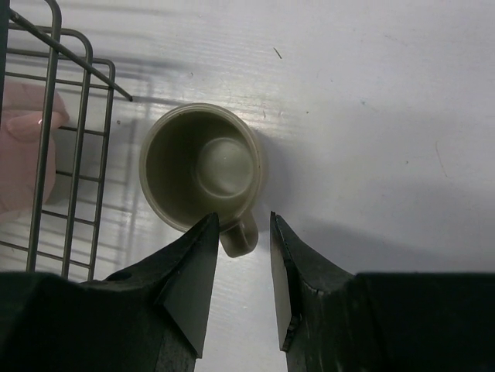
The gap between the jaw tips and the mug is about 6.1 cm.
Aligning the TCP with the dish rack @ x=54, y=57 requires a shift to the left.
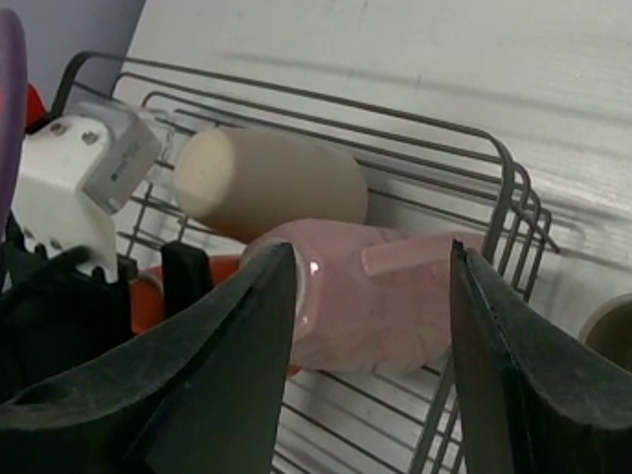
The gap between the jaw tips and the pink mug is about 20.2 cm.
